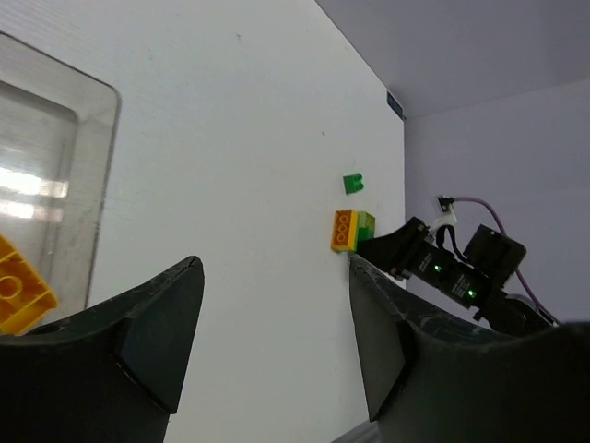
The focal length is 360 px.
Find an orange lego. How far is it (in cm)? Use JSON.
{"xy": [345, 219], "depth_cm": 59.4}
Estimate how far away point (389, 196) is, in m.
0.810
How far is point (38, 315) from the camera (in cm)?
22.3
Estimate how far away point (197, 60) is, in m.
0.384
